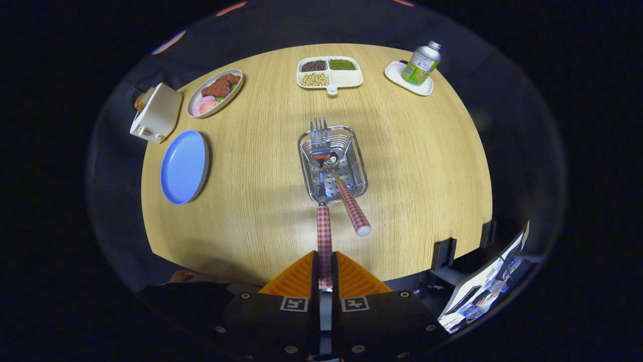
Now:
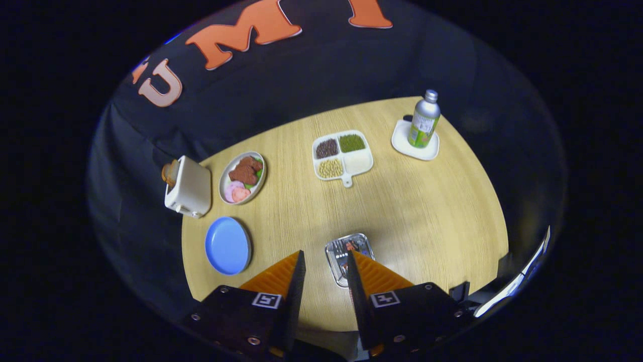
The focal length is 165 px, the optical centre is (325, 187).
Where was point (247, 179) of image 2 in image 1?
[220, 91]
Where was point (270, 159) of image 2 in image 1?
[249, 75]
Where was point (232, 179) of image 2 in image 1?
[204, 95]
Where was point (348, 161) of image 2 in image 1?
[335, 76]
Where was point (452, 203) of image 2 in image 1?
[441, 138]
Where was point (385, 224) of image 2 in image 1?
[368, 139]
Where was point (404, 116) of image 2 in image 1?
[400, 60]
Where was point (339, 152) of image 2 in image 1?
[328, 69]
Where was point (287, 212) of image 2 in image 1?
[257, 120]
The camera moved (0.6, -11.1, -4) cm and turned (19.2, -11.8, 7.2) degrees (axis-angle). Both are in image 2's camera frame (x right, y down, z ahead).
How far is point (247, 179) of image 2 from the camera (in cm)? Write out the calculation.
In image 1: (220, 91)
Lens distortion: too large to triangulate
Depth ≈ 48.2 cm
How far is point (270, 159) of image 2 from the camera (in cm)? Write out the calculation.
In image 1: (249, 75)
Lens distortion: too large to triangulate
Depth ≈ 52.3 cm
